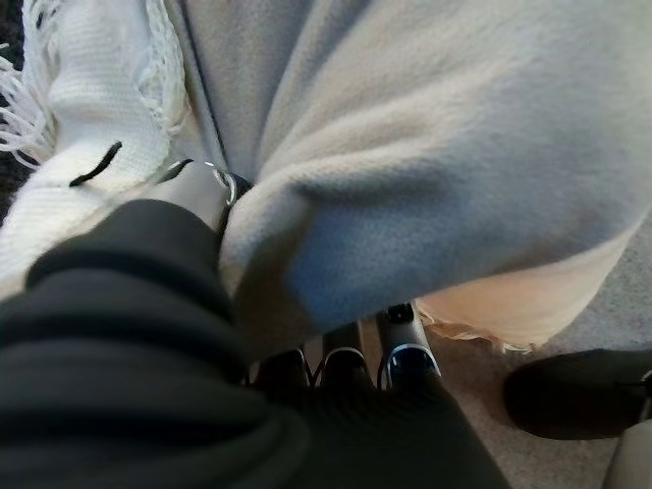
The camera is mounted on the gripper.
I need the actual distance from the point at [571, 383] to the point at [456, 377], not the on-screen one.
0.081 meters
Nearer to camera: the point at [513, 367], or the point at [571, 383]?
the point at [571, 383]
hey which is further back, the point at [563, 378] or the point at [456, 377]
the point at [456, 377]
